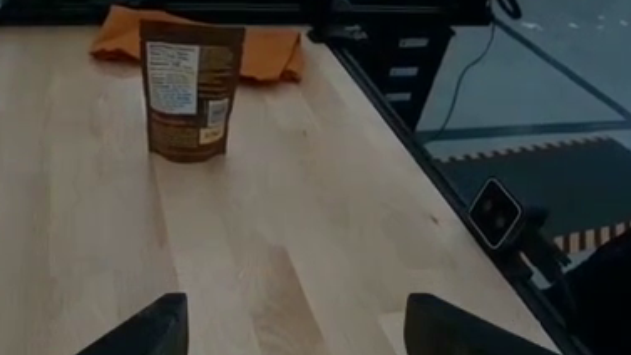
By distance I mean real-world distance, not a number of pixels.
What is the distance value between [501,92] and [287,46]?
203.3cm

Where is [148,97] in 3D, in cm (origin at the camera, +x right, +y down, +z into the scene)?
(-13.9, -6.6, 44.2)

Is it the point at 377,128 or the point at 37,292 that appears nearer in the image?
the point at 37,292

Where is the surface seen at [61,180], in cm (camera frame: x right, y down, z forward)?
(-21.0, 0.1, 42.6)

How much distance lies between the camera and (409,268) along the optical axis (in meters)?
0.42

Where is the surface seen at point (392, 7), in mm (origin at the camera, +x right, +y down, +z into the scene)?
(105, -238, 806)

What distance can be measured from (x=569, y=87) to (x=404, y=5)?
2.12 metres

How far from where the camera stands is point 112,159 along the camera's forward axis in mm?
460

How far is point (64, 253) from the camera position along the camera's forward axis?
36.7cm

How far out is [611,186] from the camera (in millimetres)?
2042

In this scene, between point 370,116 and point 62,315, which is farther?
point 370,116

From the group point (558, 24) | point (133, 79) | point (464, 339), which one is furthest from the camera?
point (558, 24)

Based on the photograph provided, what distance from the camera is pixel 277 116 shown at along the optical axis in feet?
1.84

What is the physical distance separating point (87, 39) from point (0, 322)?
1.339 feet

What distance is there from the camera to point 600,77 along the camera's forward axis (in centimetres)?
281.8

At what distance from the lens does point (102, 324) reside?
0.33 metres

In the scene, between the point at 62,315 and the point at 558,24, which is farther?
the point at 558,24

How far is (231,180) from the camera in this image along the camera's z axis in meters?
0.47

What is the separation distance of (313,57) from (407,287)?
0.36m

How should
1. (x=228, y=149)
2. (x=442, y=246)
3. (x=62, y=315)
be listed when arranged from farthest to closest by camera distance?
(x=228, y=149)
(x=442, y=246)
(x=62, y=315)

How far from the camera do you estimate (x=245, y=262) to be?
0.40 meters

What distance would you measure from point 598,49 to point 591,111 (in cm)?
75.8

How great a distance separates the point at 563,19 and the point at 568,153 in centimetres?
153.4
